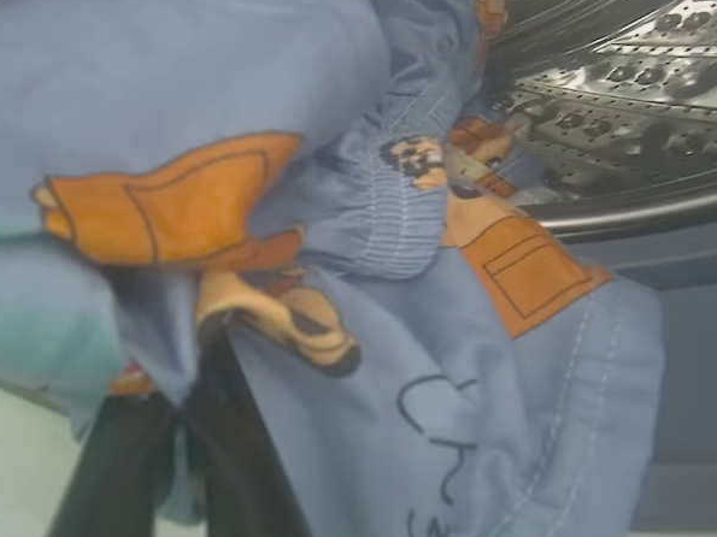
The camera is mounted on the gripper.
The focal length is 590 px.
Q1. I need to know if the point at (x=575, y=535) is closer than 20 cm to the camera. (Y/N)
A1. Y

